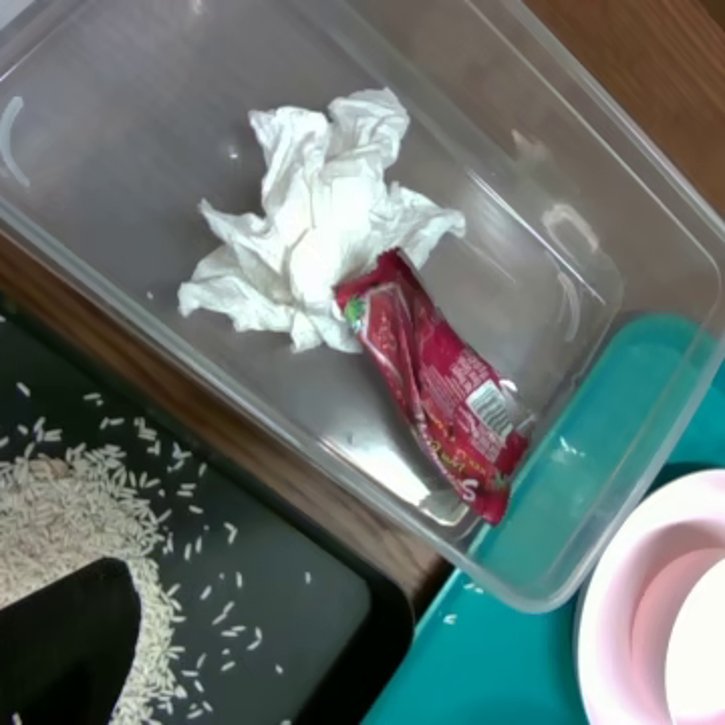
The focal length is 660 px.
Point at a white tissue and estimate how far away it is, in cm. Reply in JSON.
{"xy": [341, 218], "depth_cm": 27.6}
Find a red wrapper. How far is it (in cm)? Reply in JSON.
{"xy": [462, 413], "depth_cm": 32.2}
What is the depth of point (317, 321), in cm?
28.8
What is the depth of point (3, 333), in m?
0.28
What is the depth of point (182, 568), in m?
0.29
